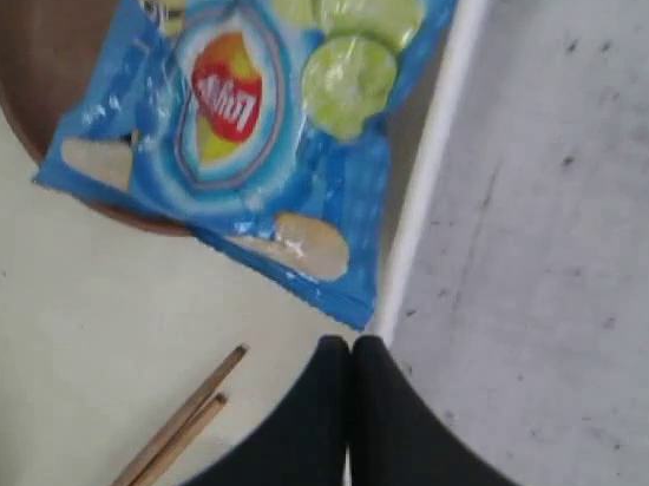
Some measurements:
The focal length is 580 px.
Guess how far the surface at <583, 53> is from the lens.
A: 0.202 m B: 0.113 m
A

I need to know: is the bag at <266, 125> nearer the camera than the surface at <446, 477> is?
A: No B: Yes
A

In this picture, how far from the camera is the surface at <135, 67>?
A: 0.107 m B: 0.191 m
B

Tell me if the surface at <425, 28> is nearer to the camera than 0.2 m.
A: Yes B: No
A

